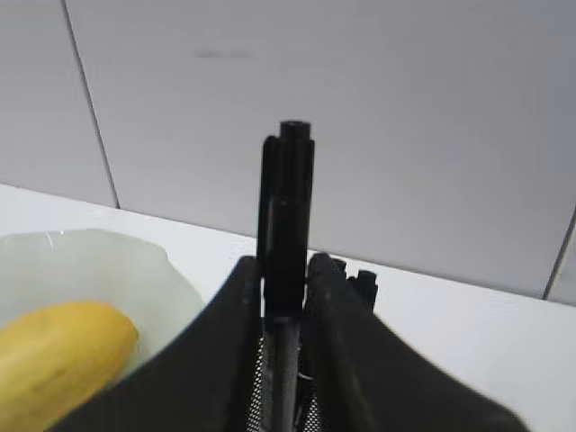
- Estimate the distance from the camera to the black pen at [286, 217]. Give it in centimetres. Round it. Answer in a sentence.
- The camera is 11 cm from the black pen at [286, 217].
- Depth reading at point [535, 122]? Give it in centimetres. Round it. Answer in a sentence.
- Its depth is about 26 cm.
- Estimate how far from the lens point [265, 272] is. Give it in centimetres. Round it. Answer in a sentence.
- The camera is 11 cm from point [265, 272].
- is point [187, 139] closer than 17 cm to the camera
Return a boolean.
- false
